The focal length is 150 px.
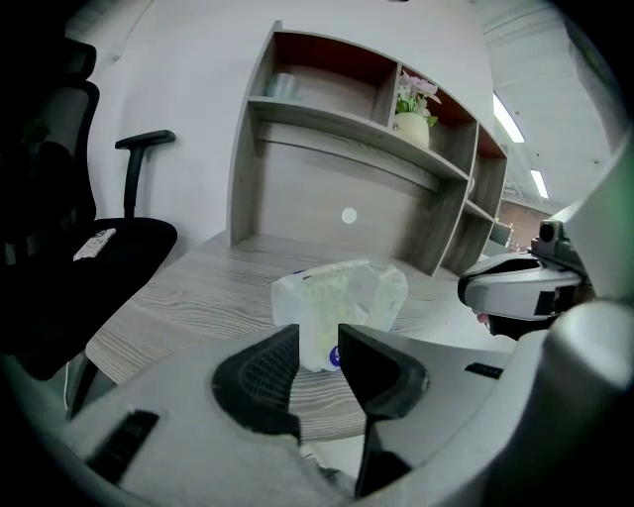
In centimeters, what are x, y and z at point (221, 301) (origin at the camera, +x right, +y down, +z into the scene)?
(-13.6, 6.9, 18.5)

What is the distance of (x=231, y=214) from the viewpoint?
11.80 inches

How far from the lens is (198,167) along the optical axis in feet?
1.14

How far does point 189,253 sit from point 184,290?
0.429 feet

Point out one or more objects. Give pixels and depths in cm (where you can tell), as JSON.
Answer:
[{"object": "clear container", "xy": [282, 86]}, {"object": "pack", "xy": [343, 297]}, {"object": "shelf", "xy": [357, 130], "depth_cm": 28.3}, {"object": "black office chair", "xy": [100, 247]}]

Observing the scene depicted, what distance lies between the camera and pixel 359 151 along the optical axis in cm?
36.3

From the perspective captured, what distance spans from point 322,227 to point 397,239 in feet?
0.92

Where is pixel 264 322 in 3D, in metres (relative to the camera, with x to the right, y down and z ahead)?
(-0.067, 0.089, 0.177)

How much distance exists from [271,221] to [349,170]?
0.28 m

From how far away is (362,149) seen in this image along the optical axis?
359 mm

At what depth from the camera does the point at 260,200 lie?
16.26 inches

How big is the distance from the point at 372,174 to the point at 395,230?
20.7 centimetres

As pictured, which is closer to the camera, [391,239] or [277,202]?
[277,202]

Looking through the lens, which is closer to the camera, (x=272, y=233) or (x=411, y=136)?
(x=411, y=136)

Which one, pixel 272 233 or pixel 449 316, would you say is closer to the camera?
pixel 449 316

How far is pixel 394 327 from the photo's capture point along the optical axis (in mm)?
212

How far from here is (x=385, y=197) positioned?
438 millimetres

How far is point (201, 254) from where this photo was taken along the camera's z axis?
0.895 ft
